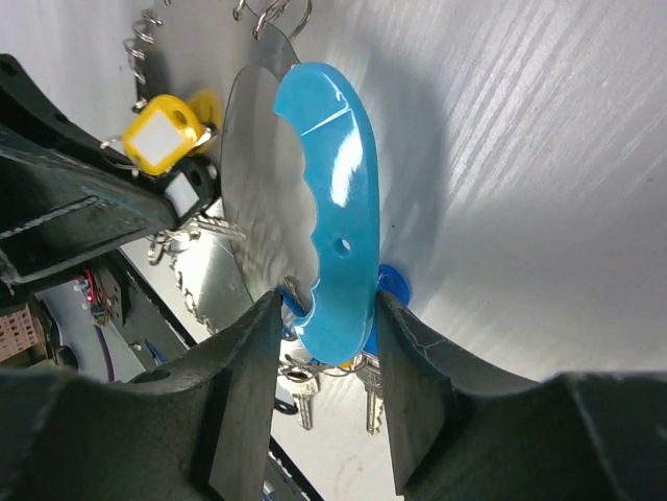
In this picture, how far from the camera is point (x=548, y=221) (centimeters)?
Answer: about 11.8cm
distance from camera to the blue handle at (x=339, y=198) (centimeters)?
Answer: about 13.4cm
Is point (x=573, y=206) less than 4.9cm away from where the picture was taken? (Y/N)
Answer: N
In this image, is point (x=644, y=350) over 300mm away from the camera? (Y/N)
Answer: N
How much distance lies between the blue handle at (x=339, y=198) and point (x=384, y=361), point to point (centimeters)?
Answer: about 5.3cm
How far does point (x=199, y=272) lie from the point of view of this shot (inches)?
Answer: about 11.1in
